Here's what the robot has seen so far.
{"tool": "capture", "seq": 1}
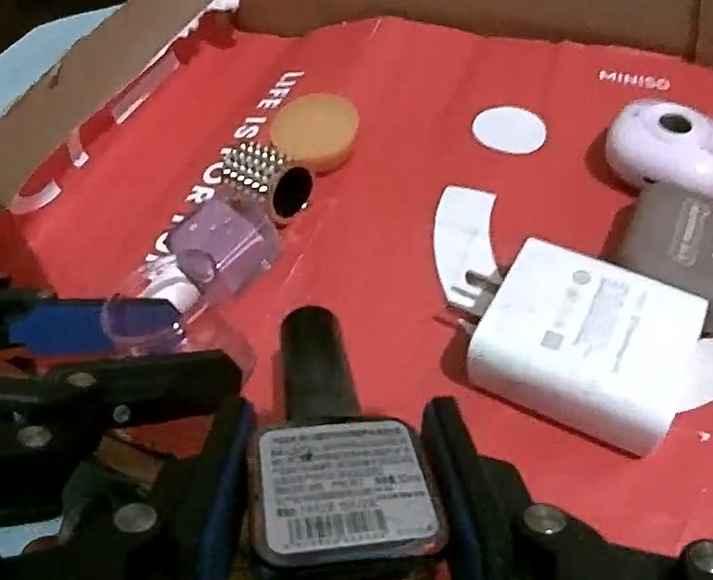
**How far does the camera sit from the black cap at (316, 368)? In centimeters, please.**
12.5

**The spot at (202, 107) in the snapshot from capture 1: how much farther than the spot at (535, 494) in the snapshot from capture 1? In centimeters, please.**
15.0

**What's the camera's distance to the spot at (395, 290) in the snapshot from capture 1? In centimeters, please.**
19.1

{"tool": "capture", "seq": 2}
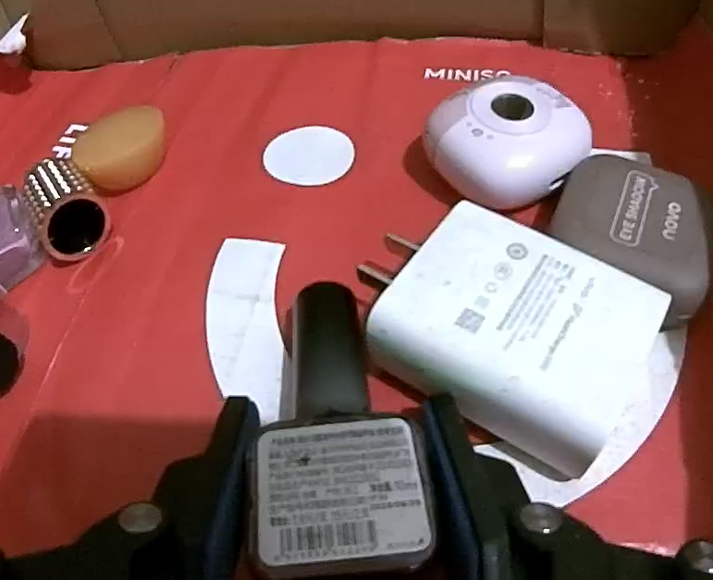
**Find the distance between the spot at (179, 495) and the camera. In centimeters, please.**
8.7

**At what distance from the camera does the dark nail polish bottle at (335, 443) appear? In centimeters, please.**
10.1

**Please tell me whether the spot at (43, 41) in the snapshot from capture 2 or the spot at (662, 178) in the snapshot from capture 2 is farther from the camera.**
spot at (43, 41) in the snapshot from capture 2

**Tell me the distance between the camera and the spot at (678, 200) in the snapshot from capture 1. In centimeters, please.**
16.7

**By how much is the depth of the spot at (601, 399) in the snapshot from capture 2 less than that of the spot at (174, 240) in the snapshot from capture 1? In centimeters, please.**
9.9

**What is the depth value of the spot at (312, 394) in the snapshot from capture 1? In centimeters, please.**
11.8

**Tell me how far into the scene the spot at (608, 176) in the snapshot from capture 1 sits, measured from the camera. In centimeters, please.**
20.5

